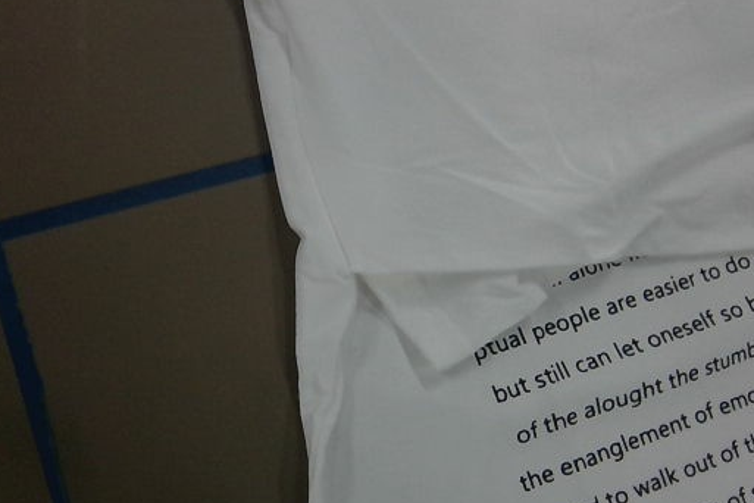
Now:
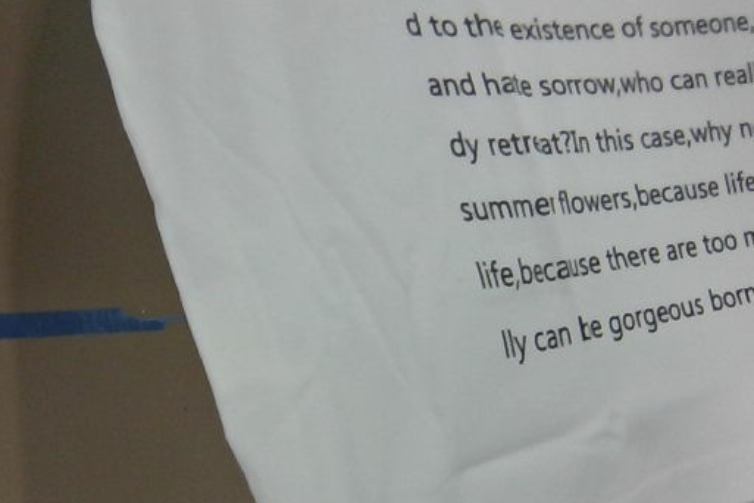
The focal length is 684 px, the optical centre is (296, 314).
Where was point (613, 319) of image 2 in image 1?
out of view
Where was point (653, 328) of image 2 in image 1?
out of view
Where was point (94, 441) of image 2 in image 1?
out of view
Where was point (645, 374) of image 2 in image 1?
out of view
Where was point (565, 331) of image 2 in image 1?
out of view
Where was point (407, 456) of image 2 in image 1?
out of view
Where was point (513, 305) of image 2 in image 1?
out of view
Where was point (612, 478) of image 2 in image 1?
out of view
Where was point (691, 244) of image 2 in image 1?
out of view
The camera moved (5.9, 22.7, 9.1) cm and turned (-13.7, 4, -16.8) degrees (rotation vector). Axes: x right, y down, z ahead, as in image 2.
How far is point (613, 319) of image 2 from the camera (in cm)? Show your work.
In image 1: out of view, so can't triangulate
Depth ≈ 21.7 cm
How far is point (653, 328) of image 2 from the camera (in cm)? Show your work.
In image 1: out of view, so can't triangulate
Depth ≈ 22.0 cm
